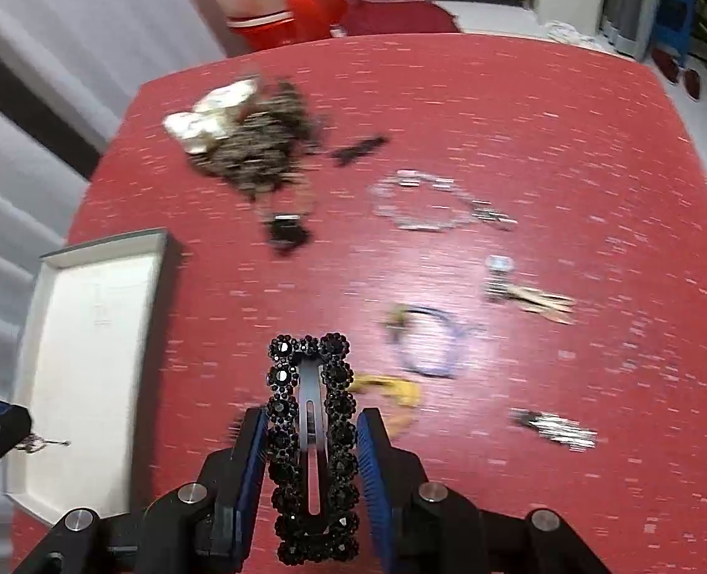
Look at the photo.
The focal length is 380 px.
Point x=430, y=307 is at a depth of 266 mm.
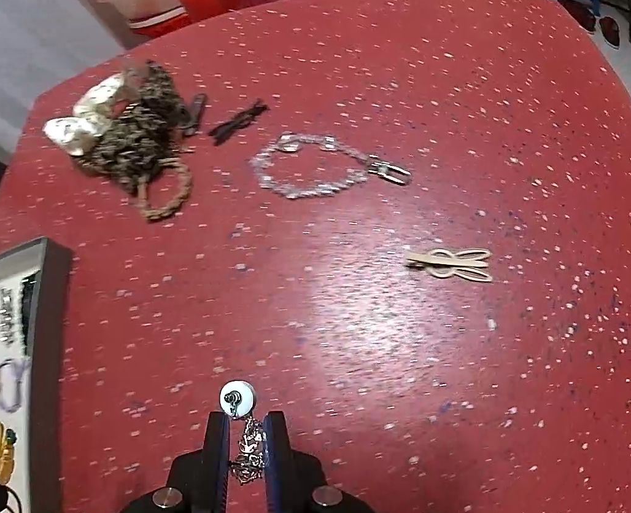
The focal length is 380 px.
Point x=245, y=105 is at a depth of 307 mm.
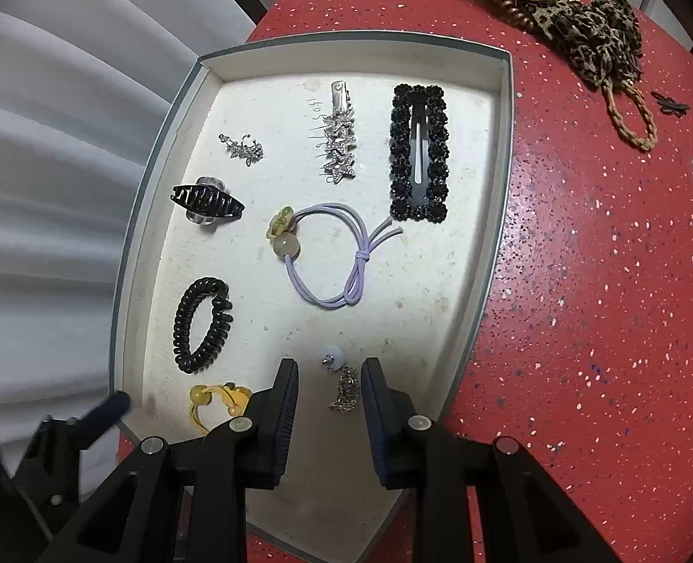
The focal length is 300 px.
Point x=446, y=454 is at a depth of 64 mm.
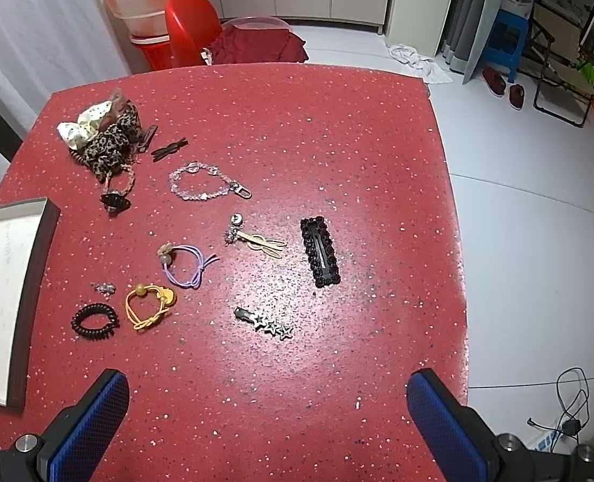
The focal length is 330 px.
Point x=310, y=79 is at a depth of 491 mm.
